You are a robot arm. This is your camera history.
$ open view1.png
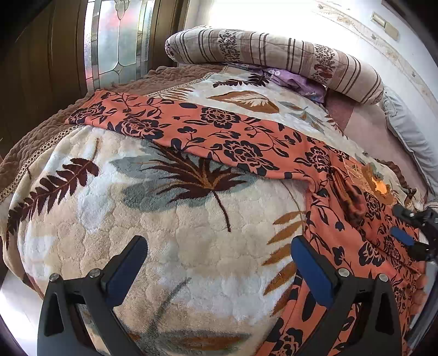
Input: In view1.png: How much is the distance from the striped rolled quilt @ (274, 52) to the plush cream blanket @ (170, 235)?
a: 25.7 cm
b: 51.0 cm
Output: b: 51.0 cm
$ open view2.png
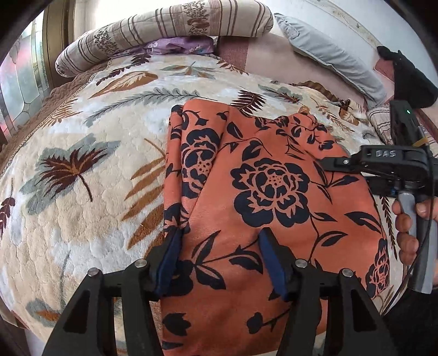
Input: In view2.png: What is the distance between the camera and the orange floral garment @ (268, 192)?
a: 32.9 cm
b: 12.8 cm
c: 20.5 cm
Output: b: 12.8 cm
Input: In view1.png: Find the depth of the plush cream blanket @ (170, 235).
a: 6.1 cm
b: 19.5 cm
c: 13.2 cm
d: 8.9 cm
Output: c: 13.2 cm
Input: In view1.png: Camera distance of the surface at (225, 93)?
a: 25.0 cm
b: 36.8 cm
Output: b: 36.8 cm
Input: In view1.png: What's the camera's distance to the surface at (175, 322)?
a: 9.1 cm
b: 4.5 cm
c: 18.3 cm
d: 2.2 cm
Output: a: 9.1 cm
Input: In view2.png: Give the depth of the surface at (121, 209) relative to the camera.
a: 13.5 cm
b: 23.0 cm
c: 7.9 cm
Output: a: 13.5 cm
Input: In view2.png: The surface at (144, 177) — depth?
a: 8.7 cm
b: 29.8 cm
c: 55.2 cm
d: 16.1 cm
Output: d: 16.1 cm
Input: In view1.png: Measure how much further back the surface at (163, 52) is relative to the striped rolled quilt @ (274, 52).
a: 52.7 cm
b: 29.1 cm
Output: b: 29.1 cm
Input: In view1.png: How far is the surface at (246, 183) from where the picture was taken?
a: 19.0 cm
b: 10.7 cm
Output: a: 19.0 cm
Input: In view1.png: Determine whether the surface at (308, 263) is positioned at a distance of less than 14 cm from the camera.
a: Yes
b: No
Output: a: Yes
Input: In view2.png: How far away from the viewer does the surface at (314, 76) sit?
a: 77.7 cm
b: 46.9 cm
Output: b: 46.9 cm
